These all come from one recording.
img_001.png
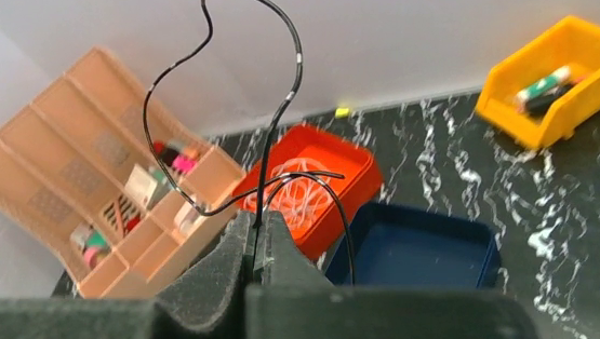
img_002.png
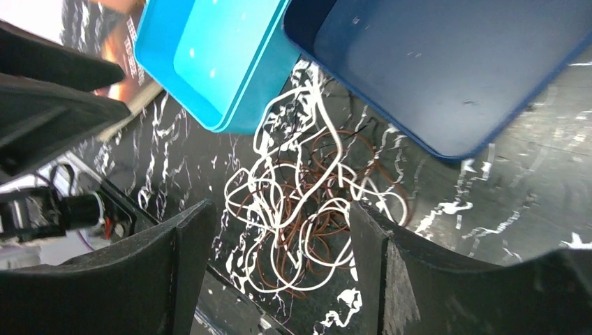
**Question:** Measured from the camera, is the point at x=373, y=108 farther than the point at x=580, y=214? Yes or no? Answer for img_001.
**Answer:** Yes

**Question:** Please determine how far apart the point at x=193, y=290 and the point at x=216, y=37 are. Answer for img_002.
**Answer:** About 334mm

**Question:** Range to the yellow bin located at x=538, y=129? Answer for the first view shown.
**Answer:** About 622mm

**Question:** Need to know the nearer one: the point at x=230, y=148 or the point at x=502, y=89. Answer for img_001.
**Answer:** The point at x=502, y=89

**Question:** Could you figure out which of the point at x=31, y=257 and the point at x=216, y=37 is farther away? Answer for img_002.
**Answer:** The point at x=31, y=257

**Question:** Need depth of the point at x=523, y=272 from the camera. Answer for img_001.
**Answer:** About 563mm

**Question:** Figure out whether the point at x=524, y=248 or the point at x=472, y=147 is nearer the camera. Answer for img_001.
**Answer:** The point at x=524, y=248

